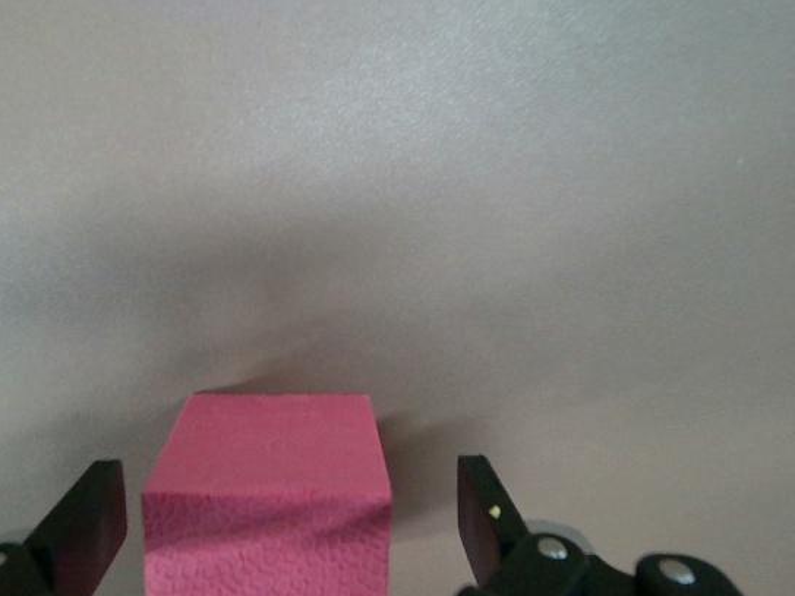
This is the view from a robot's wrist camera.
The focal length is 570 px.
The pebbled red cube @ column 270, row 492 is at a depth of 13.1 centimetres.
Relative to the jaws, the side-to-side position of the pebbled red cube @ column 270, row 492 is 0.3 centimetres left.
